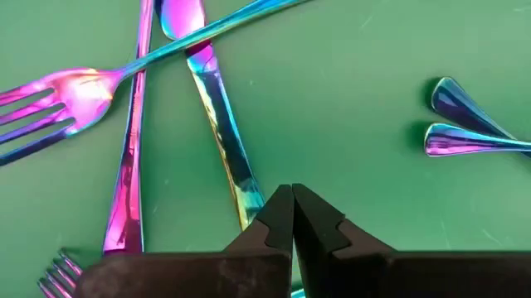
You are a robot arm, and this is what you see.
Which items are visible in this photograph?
The photograph shows several pieces of iridescent metal cutlery, including forks, on a green surface, along with the dark jaws of a gripper.
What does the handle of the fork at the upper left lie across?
It lies across other pieces of iridescent cutlery.
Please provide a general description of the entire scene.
Shiny metal cutlery with a rainbow-coloured finish is scattered over a plain green surface. Some pieces cross one another on the left, while two rounded ends extend into view from the right. The dark jaws of a gripper appear at the bottom edge.
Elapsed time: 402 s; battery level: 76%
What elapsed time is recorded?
The recorded elapsed time is 402 s.
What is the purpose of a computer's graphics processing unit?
A graphics processing unit performs the parallel calculations used to render images and video.
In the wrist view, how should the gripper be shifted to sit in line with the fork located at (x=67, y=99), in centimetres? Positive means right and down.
-9.9, -3.7
